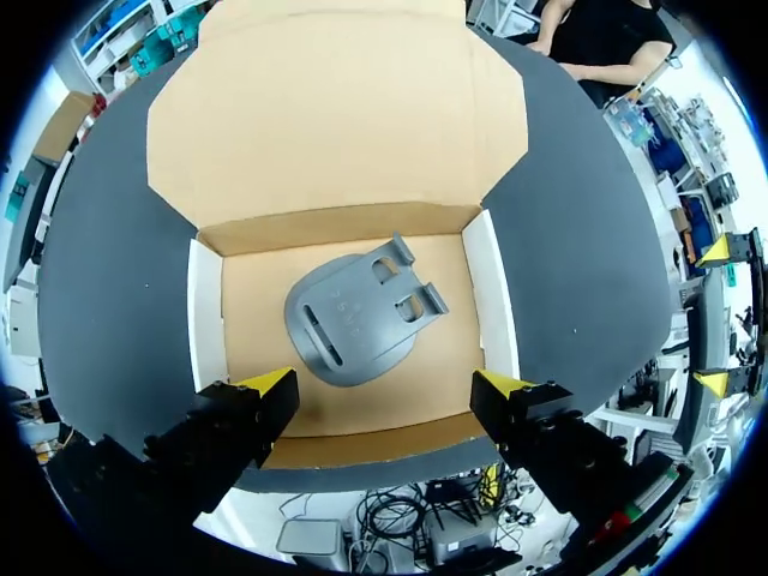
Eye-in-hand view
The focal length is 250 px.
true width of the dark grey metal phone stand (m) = 0.090
